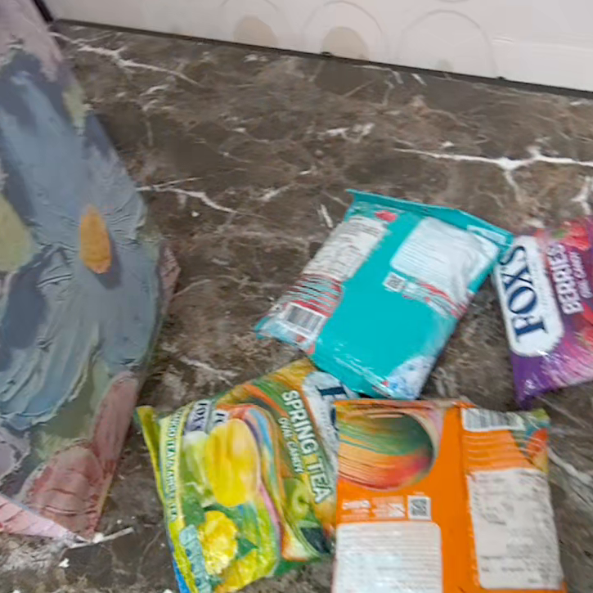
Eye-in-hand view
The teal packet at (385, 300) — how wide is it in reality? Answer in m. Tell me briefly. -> Width-wise, the teal packet at (385, 300) comes in at 0.112 meters.
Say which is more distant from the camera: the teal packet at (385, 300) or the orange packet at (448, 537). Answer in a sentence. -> When the teal packet at (385, 300) and the orange packet at (448, 537) are compared by camera distance, the farther is the teal packet.
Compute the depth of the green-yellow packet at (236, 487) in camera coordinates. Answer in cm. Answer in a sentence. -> Measured from the camera, the green-yellow packet at (236, 487) is 31.4 centimeters away.
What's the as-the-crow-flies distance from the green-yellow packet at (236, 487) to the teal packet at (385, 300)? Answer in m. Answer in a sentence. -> Taking depth into account, the green-yellow packet at (236, 487) and the teal packet at (385, 300) are 0.149 meters apart.
